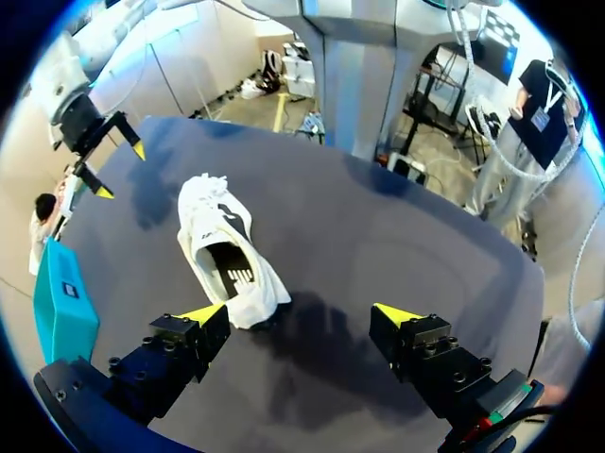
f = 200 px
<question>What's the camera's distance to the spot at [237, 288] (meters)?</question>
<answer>I'd say 0.253 m.</answer>
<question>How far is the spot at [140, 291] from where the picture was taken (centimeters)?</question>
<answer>Somewhere near 28.9 cm.</answer>
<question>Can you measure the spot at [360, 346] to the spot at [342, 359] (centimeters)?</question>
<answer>I get 3.1 cm.</answer>
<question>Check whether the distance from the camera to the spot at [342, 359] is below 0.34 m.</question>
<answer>yep</answer>
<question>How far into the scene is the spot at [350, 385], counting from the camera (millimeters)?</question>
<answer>215 mm from the camera.</answer>
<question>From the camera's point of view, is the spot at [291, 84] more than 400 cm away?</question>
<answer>nope</answer>
